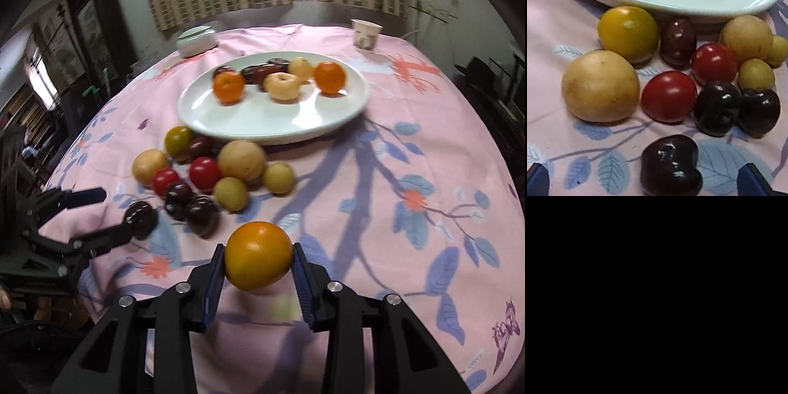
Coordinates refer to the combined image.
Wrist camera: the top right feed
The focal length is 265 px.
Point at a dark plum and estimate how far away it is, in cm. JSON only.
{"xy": [670, 170], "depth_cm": 12.2}
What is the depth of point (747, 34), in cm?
17.0
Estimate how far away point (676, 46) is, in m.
0.172
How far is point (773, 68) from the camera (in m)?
0.203
